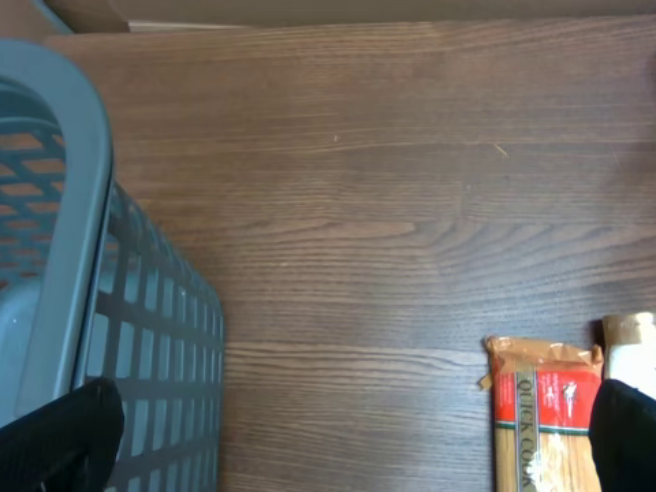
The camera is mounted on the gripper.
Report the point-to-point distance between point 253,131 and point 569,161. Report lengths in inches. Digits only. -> 13.2
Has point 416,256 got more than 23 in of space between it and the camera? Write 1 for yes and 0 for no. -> 0
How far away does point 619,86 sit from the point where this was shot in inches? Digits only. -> 17.9
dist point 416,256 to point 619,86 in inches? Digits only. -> 11.4
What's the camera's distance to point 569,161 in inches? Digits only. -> 17.2
